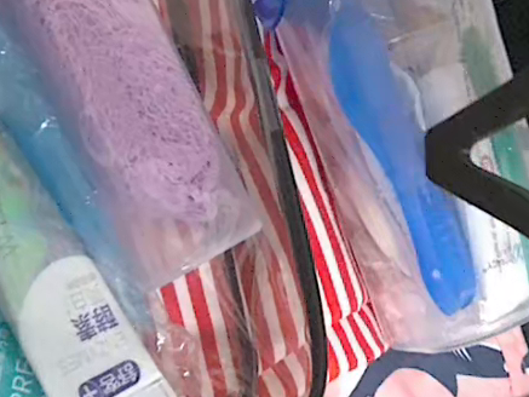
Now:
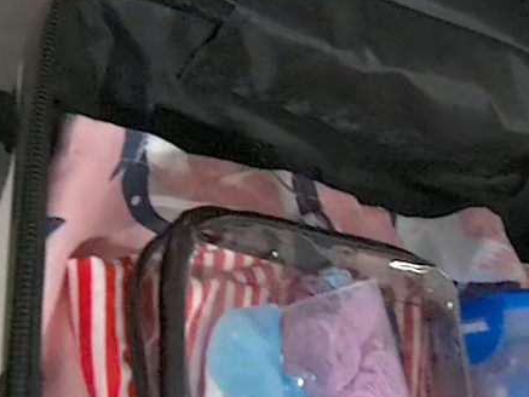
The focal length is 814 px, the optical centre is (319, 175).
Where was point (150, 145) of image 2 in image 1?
out of view
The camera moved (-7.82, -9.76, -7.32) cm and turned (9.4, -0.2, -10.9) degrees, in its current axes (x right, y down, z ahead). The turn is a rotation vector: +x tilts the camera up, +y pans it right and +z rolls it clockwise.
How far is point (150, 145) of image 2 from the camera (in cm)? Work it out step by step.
Same point in image 1: out of view, so can't triangulate
Estimated depth ≈ 30.2 cm
